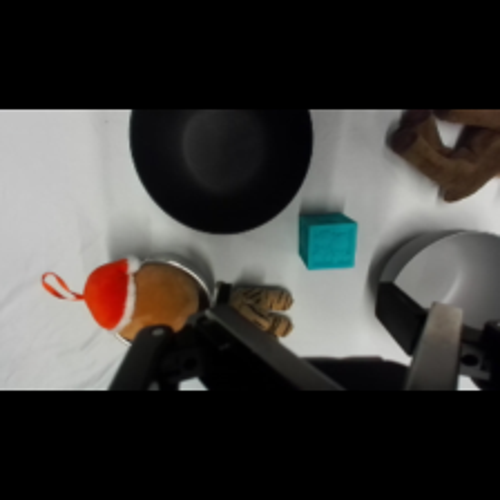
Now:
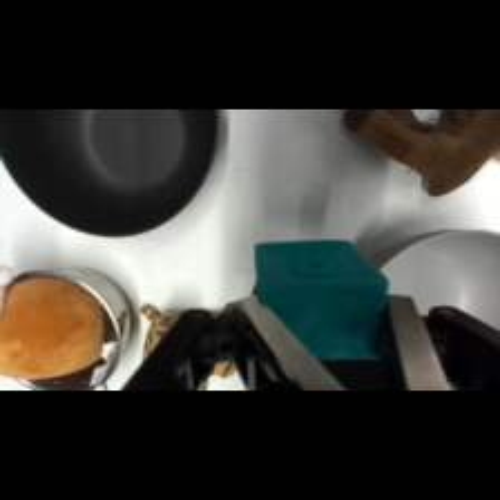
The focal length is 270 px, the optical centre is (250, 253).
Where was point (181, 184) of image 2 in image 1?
[262, 189]
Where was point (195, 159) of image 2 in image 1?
[273, 169]
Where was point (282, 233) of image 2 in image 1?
hidden
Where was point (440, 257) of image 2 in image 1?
[447, 246]
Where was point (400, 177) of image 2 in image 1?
[424, 186]
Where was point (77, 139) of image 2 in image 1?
[174, 149]
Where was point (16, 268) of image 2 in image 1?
[111, 255]
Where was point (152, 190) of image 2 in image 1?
[234, 192]
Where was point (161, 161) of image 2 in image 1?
[242, 169]
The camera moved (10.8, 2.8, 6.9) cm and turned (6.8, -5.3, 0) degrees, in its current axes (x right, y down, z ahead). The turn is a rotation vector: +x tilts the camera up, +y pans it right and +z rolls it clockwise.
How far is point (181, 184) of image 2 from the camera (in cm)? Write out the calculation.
Match in image 1: (262, 189)
Lens distortion: small
Without the rotation = (262, 189) rotated by (-6.8, 5.3, 0) degrees = (287, 222)
Parallax in x = 287 − 181 = 106 px
Pixels from centre = 287 − 250 = 37 px
Depth = (focal length × move right − pixels from centre × move ahead) / parallax = (270 × 10.8 − 37 × 6.9) / 106 = (2916 − 255.3) / 106 = 2660.7 / 106 = 25.1 cm
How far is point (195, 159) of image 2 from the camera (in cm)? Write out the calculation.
Match in image 1: (273, 169)
Lens distortion: small
Without the rotation = (273, 169) rotated by (-6.8, 5.3, 0) degrees = (297, 202)
Parallax in x = 297 − 195 = 102 px
Pixels from centre = 297 − 250 = 47 px
Depth = (focal length × move right − pixels from centre × move ahead) / parallax = (270 × 10.8 − 47 × 6.9) / 102 = (2916 − 324.3) / 102 = 2591.7 / 102 = 25.4 cm
